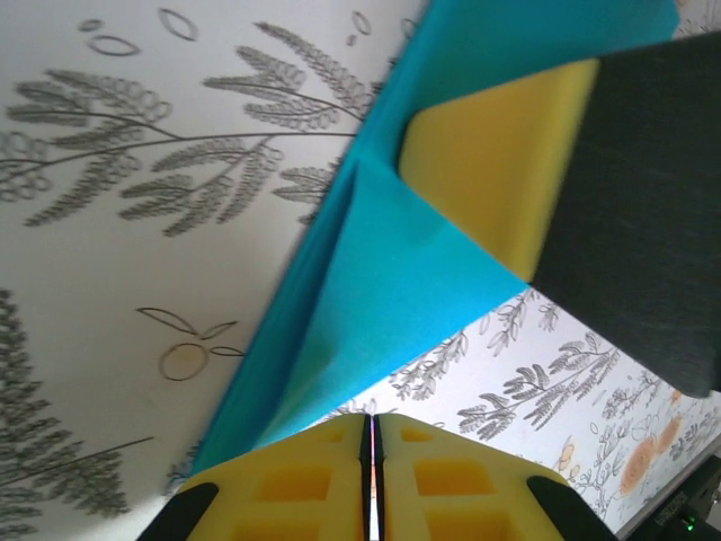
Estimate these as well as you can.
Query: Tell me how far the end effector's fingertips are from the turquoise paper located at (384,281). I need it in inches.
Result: The gap from the gripper tips to the turquoise paper located at (384,281) is around 1.4 inches.
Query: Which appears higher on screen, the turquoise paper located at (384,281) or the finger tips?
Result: The turquoise paper located at (384,281) is higher in the image.
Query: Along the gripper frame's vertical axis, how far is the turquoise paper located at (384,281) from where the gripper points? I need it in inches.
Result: The up/down move of the end effector in its own frame that lines it up with the turquoise paper located at (384,281) is 0.9 inches up.
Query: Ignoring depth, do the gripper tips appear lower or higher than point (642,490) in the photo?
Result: The gripper tips are higher in the photo.
